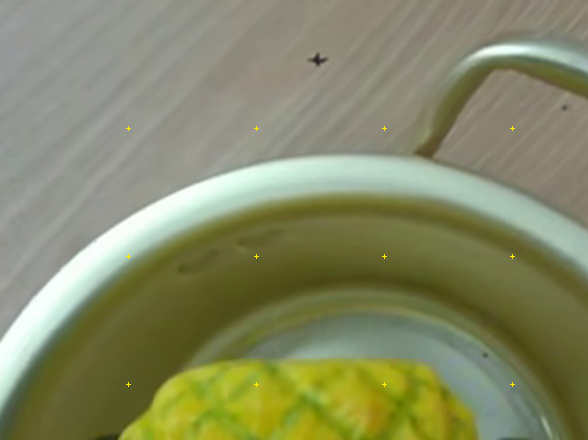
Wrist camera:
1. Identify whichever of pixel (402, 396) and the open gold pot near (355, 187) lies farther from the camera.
the open gold pot near (355, 187)
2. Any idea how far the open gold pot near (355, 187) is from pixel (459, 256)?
33 millimeters
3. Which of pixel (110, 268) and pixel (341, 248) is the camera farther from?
pixel (341, 248)
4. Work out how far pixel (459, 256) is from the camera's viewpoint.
161 millimeters
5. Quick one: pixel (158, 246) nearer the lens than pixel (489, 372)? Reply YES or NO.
YES
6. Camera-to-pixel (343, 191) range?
146 millimeters
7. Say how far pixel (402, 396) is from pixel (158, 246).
66 millimeters
